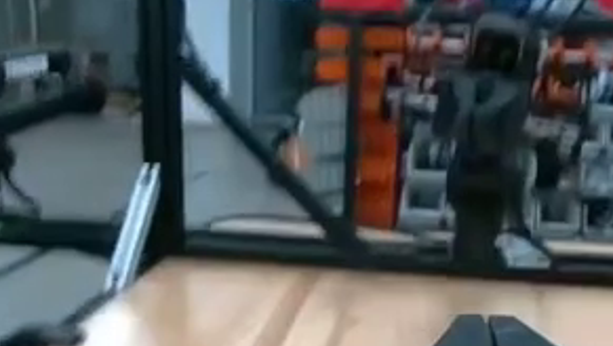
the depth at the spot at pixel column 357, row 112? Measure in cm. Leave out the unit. 273.9
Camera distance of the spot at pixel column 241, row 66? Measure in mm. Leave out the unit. 5035
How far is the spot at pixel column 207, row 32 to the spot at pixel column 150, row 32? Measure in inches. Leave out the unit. 173.9
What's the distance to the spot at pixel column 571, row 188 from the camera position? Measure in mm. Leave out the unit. 2256
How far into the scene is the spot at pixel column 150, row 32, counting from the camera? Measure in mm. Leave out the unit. 759
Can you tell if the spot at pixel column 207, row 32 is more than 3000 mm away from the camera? yep
